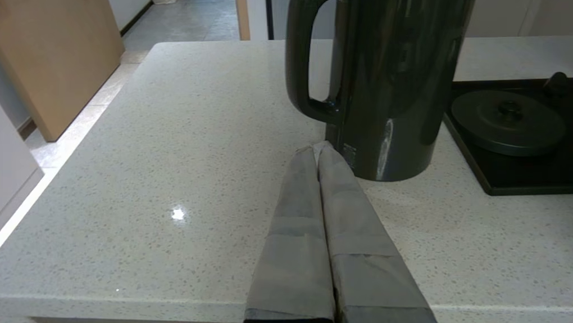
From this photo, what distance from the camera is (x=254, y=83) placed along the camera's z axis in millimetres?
666

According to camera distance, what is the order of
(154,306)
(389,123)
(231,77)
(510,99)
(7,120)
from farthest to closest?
(7,120)
(231,77)
(510,99)
(389,123)
(154,306)

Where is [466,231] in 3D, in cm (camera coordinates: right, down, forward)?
(19.3, 7.5, 39.0)

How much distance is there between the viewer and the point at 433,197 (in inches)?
16.99

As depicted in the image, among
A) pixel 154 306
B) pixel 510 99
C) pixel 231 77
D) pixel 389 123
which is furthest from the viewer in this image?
pixel 231 77

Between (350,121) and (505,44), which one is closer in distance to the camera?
(350,121)

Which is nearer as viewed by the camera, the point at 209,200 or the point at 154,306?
the point at 154,306

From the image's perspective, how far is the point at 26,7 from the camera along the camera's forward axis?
201.2cm

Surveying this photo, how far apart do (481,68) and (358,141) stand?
403 millimetres

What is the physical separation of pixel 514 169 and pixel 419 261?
0.654ft

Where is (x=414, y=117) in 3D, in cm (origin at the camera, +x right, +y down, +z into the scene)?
(13.7, -4.7, 39.8)

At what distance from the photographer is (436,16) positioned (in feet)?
1.086

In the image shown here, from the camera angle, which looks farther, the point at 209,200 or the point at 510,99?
the point at 510,99

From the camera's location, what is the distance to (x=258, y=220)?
16.30 inches

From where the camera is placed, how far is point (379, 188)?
0.448 m

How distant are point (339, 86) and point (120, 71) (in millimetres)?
3116

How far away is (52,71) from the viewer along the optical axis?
2.230 meters

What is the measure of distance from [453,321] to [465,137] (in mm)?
272

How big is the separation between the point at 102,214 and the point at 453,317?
1.293ft

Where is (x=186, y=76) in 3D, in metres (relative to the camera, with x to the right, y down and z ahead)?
(-0.189, -0.160, 0.700)

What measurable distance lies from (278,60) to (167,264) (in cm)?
48.1

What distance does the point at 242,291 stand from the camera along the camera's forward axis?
34.1cm

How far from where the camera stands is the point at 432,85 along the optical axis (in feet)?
1.236
